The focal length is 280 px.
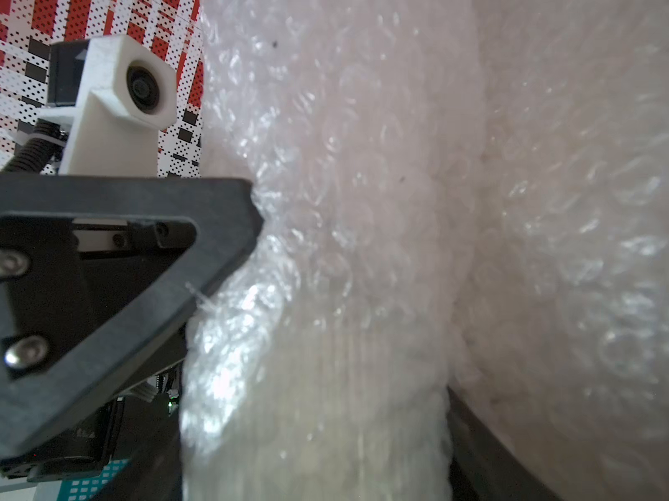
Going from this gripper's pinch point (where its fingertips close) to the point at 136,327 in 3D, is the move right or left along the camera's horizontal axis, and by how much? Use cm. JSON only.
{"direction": "left", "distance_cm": 4.3}

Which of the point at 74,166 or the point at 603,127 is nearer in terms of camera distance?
the point at 603,127

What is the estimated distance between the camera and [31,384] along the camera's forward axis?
0.063m

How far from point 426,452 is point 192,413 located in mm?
62

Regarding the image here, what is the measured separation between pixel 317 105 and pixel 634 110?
7.7cm

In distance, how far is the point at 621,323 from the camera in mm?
68

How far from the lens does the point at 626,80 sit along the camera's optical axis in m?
0.075

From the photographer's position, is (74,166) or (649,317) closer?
(649,317)

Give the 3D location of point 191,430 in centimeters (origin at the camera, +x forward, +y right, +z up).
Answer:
(7.0, -3.7, -4.3)

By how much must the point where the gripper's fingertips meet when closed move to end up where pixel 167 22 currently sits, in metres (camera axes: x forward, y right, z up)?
(0.335, -0.265, 0.393)

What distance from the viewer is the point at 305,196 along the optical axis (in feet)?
0.206

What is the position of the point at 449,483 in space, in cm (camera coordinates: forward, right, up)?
(7.7, 3.0, -5.8)

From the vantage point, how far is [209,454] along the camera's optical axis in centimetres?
6.7

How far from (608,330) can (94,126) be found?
0.182 meters

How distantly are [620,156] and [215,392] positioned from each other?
0.113m

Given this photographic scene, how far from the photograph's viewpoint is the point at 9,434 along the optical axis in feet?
0.203

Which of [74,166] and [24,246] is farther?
[74,166]

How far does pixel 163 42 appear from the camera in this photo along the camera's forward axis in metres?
0.437

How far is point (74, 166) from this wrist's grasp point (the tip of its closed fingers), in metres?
0.126

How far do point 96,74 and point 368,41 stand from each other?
0.399 feet

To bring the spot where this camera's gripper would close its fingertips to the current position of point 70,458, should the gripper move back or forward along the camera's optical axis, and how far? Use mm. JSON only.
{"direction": "forward", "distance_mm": 150}

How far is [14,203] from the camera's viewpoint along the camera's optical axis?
66 mm

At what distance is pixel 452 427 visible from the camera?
7.7 centimetres

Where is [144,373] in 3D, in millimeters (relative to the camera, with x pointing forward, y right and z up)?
(97, -68, -41)

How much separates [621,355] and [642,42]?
7.2cm
